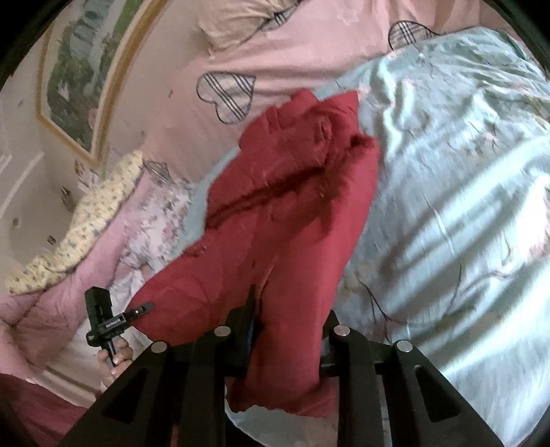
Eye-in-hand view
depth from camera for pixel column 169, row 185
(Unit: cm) 89.6 cm
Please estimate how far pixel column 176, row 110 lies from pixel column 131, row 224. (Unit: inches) 20.1 in
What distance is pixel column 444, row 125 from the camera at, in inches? 7.9 in
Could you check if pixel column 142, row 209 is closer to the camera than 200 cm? yes
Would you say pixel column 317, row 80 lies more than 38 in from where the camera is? no
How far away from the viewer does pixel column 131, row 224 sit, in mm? 760 mm
